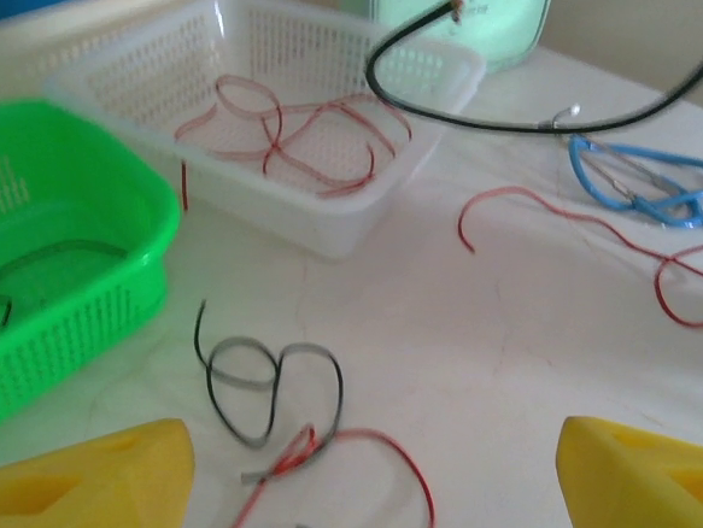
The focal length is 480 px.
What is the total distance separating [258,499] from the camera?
296 mm

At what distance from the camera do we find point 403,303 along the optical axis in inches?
15.35

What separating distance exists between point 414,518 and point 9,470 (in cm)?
26.2

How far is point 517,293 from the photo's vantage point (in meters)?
0.392

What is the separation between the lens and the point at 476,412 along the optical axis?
1.072 feet

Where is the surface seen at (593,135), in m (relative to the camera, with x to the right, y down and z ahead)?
(0.277, -0.146, 0.530)

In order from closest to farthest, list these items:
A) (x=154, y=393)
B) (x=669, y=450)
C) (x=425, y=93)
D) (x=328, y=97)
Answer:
(x=669, y=450)
(x=154, y=393)
(x=425, y=93)
(x=328, y=97)

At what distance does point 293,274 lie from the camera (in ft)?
1.353

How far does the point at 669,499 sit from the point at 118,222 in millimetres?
449

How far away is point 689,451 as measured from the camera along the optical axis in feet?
0.237

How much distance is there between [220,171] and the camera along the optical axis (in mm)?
344

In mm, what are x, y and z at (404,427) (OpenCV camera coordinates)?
(36, 112, 322)

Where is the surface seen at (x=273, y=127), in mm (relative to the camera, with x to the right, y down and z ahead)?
(-89, -156, 544)

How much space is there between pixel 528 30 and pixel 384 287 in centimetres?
42.9

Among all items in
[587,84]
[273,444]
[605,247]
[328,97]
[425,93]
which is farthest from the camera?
[587,84]

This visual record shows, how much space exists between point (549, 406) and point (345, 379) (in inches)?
5.75

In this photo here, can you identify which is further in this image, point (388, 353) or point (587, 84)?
point (587, 84)

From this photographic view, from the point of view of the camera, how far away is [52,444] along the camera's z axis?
32.3cm

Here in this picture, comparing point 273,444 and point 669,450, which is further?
point 273,444

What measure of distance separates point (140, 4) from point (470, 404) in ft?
1.788

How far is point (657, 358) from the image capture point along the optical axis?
349mm

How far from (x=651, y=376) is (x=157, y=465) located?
36.6 cm

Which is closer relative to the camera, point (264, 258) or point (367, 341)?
point (367, 341)
